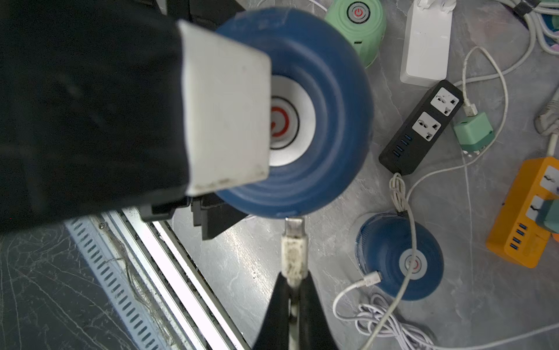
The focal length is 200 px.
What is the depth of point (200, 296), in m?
0.325
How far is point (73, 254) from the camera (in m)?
0.333
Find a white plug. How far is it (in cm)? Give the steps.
Position in the image: (294, 251)
Edge pixels: (281, 253), (307, 253)
Apparent size = 307 - 281 = 26 px
True size ≈ 1.1 cm
Depth = focal length · true size / apparent size = 200 · 1.1 / 26 = 8.5 cm
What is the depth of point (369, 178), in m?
0.334
